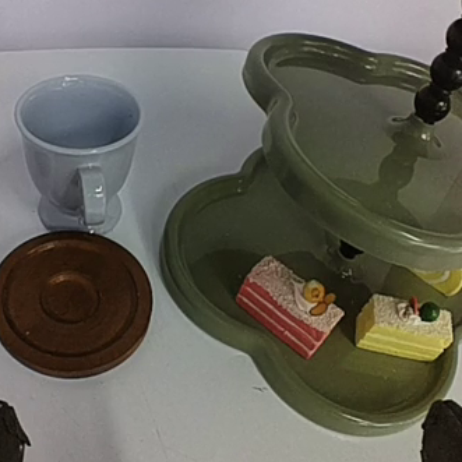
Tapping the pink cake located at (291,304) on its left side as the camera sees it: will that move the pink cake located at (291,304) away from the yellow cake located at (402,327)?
No.
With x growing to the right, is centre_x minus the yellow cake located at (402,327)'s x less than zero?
Yes.
